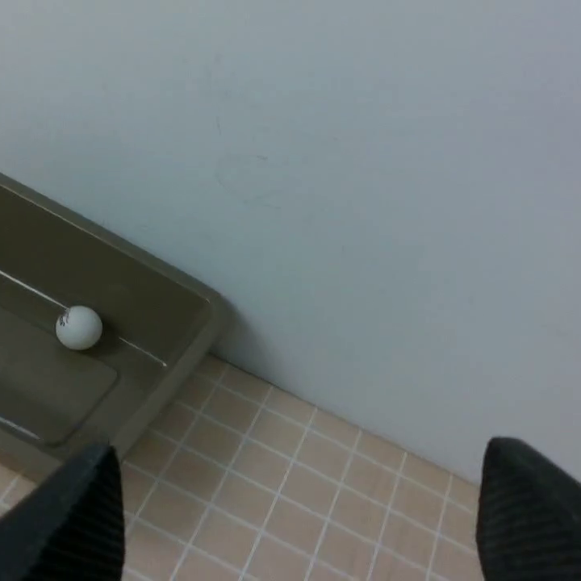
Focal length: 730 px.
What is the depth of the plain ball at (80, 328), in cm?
61.9
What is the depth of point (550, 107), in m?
0.447
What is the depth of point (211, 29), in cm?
49.7
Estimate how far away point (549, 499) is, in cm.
9.2
